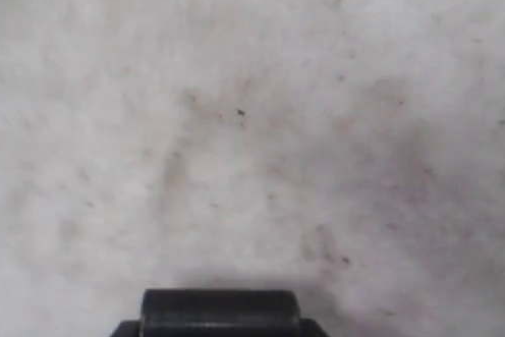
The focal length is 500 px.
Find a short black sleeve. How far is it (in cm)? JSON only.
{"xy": [218, 328], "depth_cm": 10.7}
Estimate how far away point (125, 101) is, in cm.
11.3
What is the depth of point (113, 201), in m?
0.119
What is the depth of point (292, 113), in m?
0.113
